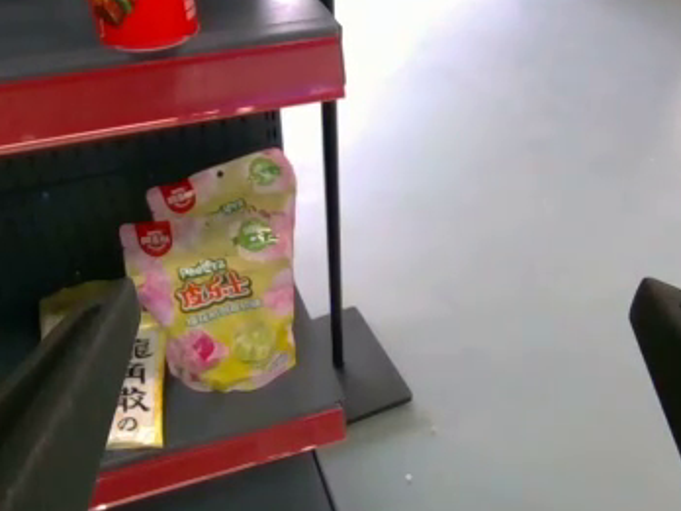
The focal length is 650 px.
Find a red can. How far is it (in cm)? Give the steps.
Position in the image: (136, 28)
Edge pixels: (92, 10), (194, 10)
Apparent size = 194 - 92 = 102 px
Actual size ≈ 6.2 cm
Depth = focal length · actual size / apparent size = 650 · 6.2 / 102 = 39.5 cm
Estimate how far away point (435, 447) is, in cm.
134.6
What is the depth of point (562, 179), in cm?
207.0
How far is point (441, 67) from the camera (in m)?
2.64
